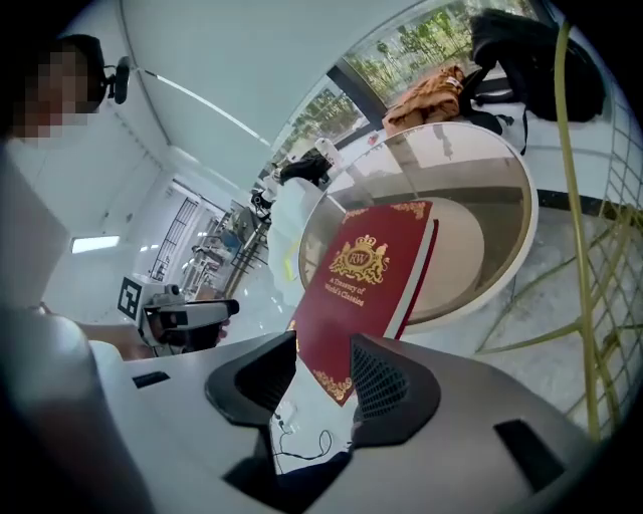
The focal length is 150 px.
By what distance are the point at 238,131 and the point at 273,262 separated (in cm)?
125.3

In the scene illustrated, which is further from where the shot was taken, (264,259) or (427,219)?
(264,259)

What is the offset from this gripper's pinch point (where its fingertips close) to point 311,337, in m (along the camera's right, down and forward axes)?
(-0.008, 0.059, 0.096)

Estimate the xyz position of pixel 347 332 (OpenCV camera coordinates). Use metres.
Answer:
(0.029, 0.088, 0.169)

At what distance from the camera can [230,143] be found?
1224 mm

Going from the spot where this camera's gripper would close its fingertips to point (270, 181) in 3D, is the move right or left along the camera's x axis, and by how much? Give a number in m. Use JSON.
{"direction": "left", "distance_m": 0.477}

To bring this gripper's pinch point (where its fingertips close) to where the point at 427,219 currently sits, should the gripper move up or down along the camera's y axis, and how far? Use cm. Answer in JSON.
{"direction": "up", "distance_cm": 10.2}

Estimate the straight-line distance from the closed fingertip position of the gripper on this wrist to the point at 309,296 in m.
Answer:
0.146

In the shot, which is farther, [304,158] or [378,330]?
[304,158]

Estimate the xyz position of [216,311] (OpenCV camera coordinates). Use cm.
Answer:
(-14.0, 6.9, 17.0)

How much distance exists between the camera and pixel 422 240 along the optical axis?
0.157 meters

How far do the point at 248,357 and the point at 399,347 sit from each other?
77mm

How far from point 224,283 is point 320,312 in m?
3.946

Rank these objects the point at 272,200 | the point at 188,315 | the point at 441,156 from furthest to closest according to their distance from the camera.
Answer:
the point at 272,200
the point at 441,156
the point at 188,315

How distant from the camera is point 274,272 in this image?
124.9 cm

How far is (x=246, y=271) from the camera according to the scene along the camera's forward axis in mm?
2949

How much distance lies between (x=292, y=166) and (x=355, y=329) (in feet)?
3.016

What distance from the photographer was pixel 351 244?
9.57 inches

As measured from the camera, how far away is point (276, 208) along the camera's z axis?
3.738 ft

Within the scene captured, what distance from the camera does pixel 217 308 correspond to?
173 millimetres

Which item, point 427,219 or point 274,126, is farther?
point 274,126

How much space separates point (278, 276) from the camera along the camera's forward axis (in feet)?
3.894

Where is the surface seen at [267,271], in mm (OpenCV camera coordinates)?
(-802, 181, 2131)

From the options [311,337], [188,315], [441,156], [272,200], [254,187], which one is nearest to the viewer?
[188,315]

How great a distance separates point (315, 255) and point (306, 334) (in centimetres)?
33.0

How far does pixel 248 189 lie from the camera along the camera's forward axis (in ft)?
7.878

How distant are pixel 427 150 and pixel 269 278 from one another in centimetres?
203.0
